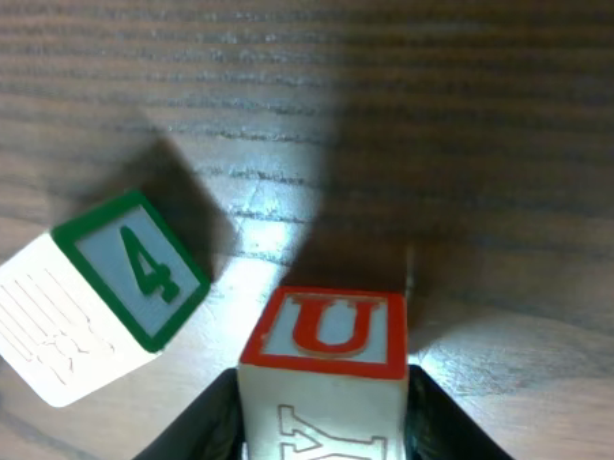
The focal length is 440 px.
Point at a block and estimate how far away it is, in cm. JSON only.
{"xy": [79, 308], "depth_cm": 8.0}
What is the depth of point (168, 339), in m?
0.088
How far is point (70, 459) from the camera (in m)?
0.145
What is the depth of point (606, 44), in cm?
7.4
